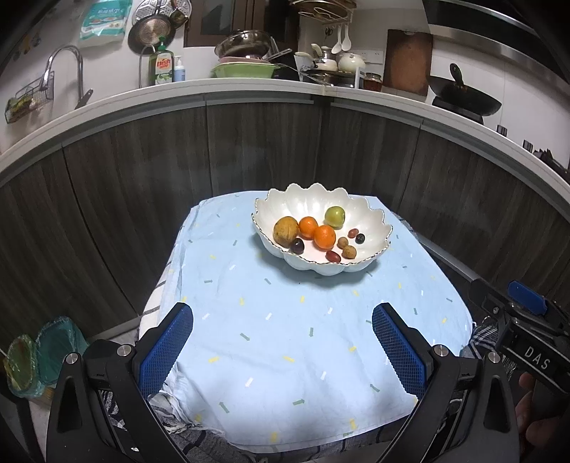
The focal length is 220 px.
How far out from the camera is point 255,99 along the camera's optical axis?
0.55 metres

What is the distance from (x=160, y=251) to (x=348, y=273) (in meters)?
0.56

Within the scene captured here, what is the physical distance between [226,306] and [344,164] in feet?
2.12

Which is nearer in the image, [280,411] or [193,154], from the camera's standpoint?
[280,411]

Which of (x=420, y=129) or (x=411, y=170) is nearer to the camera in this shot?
(x=420, y=129)

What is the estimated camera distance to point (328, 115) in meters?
0.70

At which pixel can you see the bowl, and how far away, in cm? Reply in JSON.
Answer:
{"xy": [314, 205], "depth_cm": 53.3}

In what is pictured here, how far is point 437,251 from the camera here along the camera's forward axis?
21.88 inches

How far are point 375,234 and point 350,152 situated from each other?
39.4 centimetres

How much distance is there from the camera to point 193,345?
0.26 meters

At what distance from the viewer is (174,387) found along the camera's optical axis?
0.20 meters

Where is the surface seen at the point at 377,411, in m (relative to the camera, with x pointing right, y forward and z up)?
(0.119, 0.194, -0.213)

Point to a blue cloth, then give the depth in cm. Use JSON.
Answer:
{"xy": [285, 338], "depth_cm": 28.6}

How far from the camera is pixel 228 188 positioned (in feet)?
2.19

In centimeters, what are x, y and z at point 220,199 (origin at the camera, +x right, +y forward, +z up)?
(-17.2, 58.0, 11.8)

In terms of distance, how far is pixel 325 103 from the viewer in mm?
680

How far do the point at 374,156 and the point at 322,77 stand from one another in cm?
77.6

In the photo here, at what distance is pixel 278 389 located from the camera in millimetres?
225

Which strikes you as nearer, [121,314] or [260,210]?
[260,210]
